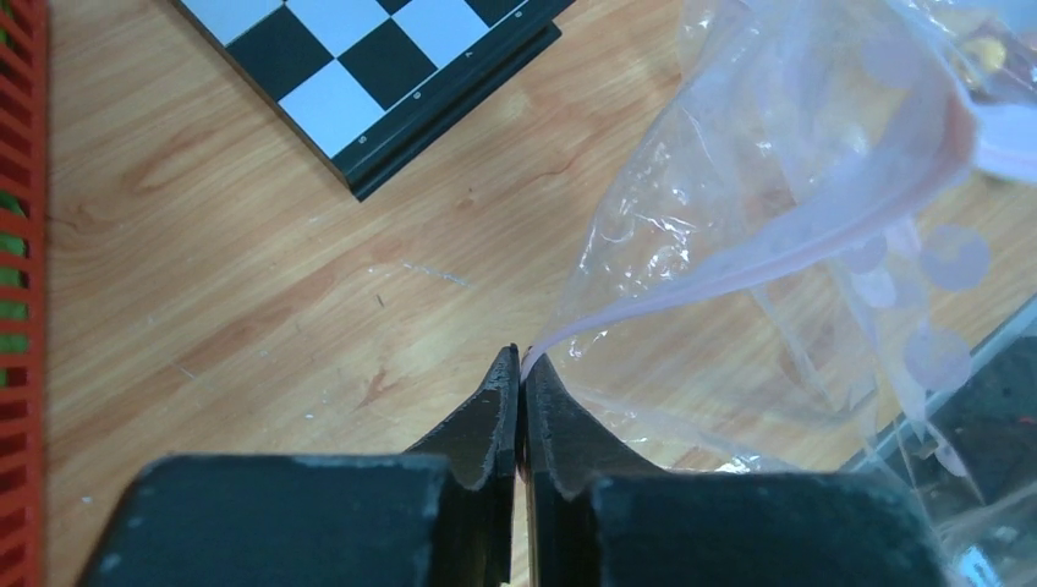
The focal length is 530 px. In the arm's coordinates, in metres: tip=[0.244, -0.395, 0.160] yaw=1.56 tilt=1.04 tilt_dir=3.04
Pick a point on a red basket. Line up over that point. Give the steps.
Red basket: at (31, 73)
Where the gripper would land: (481, 367)
Offset right in the picture: about -0.218 m
Offset up in the picture: about 0.133 m
Picture right, in the arm's axes = (cos(yaw), sin(yaw)) = (cos(1.56), sin(1.56)) = (0.011, 1.000)
Picture up, in the arm's axes = (-sin(yaw), cos(yaw)) = (-1.000, 0.011)
Move = offset right * picture right + offset up * picture up = -0.218 * (0.011, 1.000) + 0.133 * (-1.000, 0.011) = (-0.135, -0.217) m
Goal = tip + move = (0.244, -0.395) + (-0.135, -0.217) = (0.109, -0.612) m
Distance to move = sqrt((-0.135)^2 + (-0.217)^2) = 0.256 m
Lined up before the move (within 0.02 m)? 0.256 >= 0.02, so no
